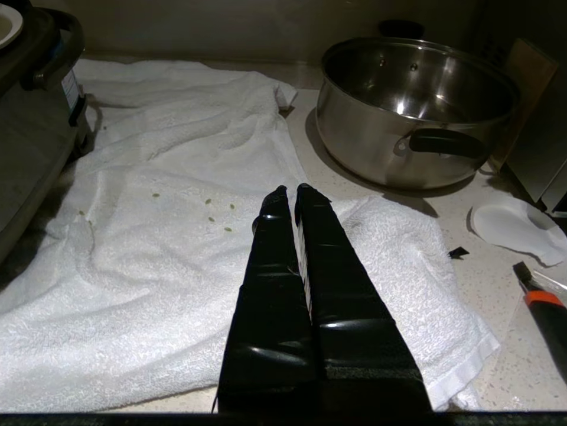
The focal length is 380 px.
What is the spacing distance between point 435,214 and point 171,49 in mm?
514

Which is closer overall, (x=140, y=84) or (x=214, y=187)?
(x=214, y=187)

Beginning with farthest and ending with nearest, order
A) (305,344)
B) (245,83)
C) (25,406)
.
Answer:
1. (245,83)
2. (25,406)
3. (305,344)

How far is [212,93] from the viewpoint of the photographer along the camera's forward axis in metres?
0.584

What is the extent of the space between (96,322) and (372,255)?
23.8 cm

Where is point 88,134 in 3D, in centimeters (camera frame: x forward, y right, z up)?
(46.5, -24.4, 9.9)

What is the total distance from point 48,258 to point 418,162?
399 millimetres

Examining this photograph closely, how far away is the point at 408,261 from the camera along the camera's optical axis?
0.983ft

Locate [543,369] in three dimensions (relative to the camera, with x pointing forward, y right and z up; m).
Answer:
(0.333, 0.223, -0.134)

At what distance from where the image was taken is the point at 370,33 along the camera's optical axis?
64.7 centimetres

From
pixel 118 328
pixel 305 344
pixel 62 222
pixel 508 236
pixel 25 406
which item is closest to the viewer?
pixel 305 344

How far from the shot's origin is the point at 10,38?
31.9 centimetres

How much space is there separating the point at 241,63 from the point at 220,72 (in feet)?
0.198

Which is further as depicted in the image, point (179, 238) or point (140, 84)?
point (140, 84)

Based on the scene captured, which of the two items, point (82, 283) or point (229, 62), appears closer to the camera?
point (82, 283)

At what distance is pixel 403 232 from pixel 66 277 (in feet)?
1.002

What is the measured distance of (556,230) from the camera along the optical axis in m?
0.452

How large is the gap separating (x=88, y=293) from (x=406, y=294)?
274 millimetres

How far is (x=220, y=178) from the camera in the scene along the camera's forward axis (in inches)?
18.56

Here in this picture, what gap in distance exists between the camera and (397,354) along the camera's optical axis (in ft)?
0.231

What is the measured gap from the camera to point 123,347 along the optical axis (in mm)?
305

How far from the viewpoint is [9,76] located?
11.92 inches

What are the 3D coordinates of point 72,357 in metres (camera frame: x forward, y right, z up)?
(0.295, -0.168, -0.115)
